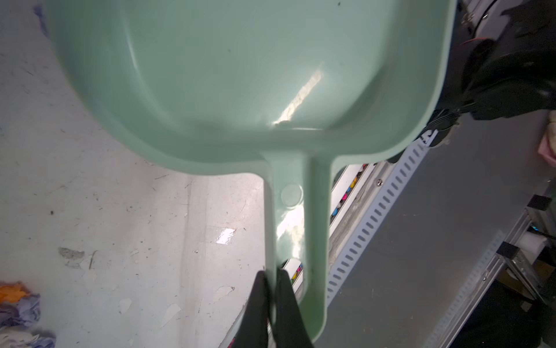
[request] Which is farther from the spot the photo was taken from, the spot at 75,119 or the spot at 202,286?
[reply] the spot at 202,286
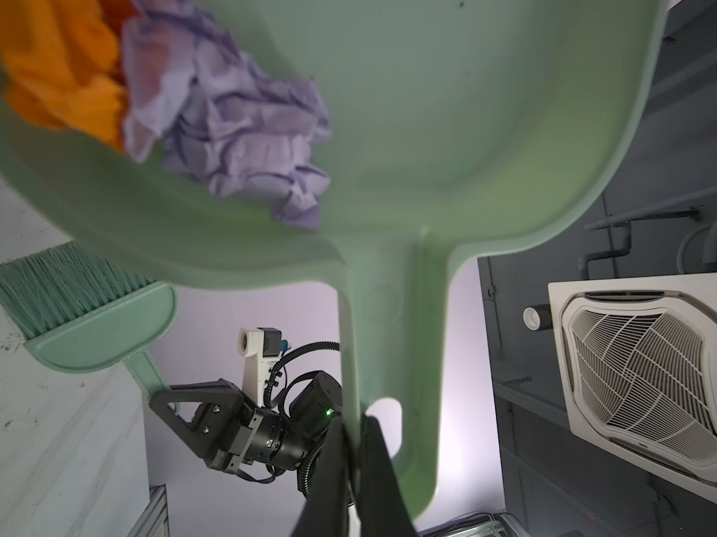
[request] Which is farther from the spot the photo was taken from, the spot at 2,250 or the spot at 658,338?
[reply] the spot at 658,338
